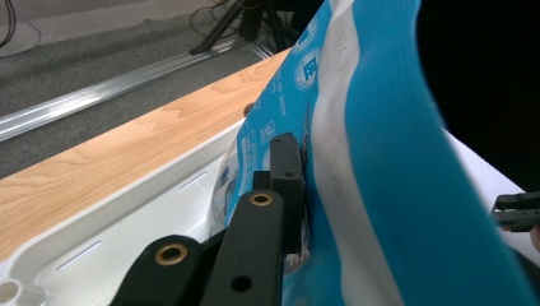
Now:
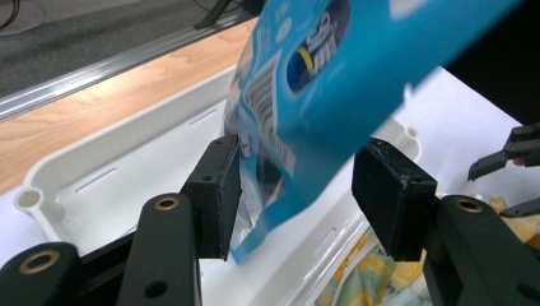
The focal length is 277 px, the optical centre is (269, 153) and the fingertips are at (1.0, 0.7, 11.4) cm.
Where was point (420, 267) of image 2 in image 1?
out of view
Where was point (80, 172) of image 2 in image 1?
[63, 248]
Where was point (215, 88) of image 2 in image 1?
[206, 152]
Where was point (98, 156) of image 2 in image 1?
[83, 230]
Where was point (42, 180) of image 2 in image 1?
[22, 266]
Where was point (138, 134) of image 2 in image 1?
[125, 205]
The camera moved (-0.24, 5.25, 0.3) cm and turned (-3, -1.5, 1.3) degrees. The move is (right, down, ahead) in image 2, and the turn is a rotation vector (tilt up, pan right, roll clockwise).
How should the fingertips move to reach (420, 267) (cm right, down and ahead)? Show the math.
Same point in image 1: out of view, so can't triangulate
Depth by eye ≈ 19.5 cm
Right of the camera = (x - centre x) × depth / focal length = (420 - 269) × 19.5 / 277 = 10.6 cm
Down from the camera = (y - centre y) × depth / focal length = (267 - 153) × 19.5 / 277 = 8.0 cm
Offset = (right, down, depth) - fingertips = (10.6, 8.0, 19.5) - (1.0, 0.7, 11.4) = (9.6, 7.3, 8.1) cm
Between the fingers? no
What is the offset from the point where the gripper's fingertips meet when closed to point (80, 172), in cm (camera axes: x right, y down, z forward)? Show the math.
Same point in image 1: (63, 248)
Lens distortion: small
Without the rotation = (63, 248) rotated by (3, 1.5, -1.3) degrees = (79, 235)
Parallax in y = 235 - 172 = 63 px
Pixels from centre = 235 - 153 = 82 px
Depth = (focal length × move down - pixels from centre × move ahead) / parallax = (277 × 5.25 - 82 × 0.3) / 63 = (1454.25 - 24.6) / 63 = 1429.65 / 63 = 22.7 cm
Right of the camera = (x - centre x) × depth / focal length = (80 - 269) × 22.7 / 277 = -15.5 cm
Down from the camera = (y - centre y) × depth / focal length = (172 - 153) × 22.7 / 277 = 1.6 cm
Offset = (right, down, depth) - fingertips = (-15.5, 1.6, 22.7) - (1.0, 0.7, 11.4) = (-16.5, 0.9, 11.3) cm
Between the fingers? no
